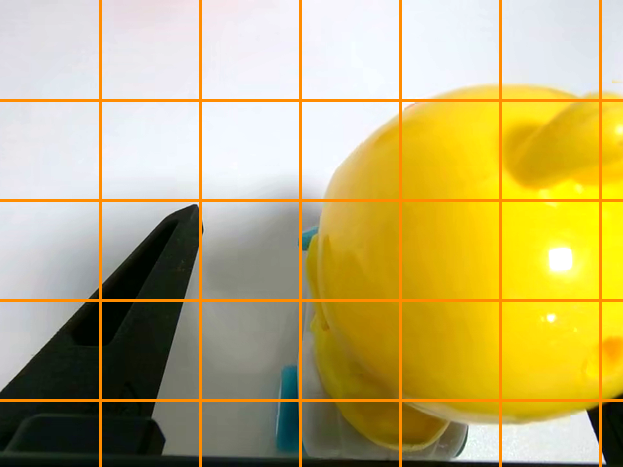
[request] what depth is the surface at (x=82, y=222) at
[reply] ~16 centimeters
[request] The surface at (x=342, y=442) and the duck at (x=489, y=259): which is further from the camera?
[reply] the surface at (x=342, y=442)
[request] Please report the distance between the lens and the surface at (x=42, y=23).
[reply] ~21 centimeters
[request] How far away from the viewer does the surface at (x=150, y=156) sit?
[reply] ~18 centimeters
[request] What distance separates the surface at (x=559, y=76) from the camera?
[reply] ~24 centimeters
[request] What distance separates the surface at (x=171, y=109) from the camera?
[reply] ~19 centimeters
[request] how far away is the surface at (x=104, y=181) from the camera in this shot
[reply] ~17 centimeters
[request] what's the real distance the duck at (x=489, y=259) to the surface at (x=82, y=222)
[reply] ~16 centimeters
